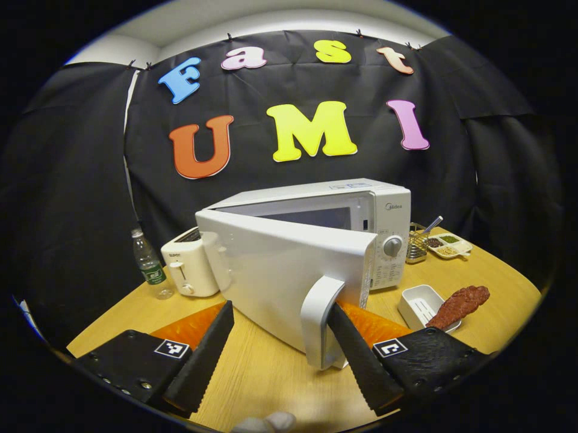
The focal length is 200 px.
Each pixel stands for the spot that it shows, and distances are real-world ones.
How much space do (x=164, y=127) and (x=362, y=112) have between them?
2.906 feet

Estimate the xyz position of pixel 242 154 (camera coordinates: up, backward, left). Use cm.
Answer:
(28.3, -71.4, 18.2)

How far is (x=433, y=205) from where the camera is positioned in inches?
27.95

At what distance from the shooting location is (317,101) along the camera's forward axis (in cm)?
67.7

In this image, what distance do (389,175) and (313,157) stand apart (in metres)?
0.330

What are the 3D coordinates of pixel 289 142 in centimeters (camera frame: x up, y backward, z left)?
(33.6, -71.3, -0.5)

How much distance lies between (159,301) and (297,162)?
71.5cm

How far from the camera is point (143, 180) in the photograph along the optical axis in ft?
2.177

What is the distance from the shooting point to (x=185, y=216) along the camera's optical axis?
73.2 centimetres

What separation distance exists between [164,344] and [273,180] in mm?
719

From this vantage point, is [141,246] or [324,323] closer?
[324,323]

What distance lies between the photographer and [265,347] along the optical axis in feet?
0.801

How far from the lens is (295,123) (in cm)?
69.8

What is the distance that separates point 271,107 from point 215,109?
9.62 inches

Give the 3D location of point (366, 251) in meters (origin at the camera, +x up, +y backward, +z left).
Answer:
(-0.026, -0.118, -0.051)

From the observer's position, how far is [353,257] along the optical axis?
4.78 inches

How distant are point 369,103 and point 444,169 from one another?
19.12 inches

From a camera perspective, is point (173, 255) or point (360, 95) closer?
point (173, 255)

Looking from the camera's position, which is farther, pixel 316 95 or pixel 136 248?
pixel 316 95

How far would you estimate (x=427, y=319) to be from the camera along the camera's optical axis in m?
0.224

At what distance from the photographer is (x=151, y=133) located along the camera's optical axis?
635 millimetres

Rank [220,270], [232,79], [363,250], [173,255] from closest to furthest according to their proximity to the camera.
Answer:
[363,250] → [220,270] → [173,255] → [232,79]

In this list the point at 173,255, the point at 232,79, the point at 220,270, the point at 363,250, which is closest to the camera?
the point at 363,250
